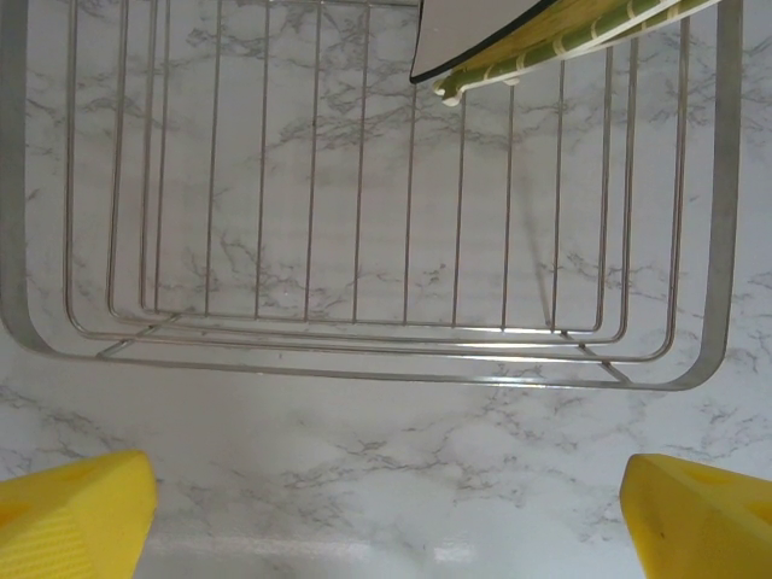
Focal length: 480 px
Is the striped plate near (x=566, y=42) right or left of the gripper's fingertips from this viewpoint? Right.
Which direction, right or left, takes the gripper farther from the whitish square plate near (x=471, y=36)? Left.
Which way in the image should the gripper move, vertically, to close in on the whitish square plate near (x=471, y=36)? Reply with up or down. Up.
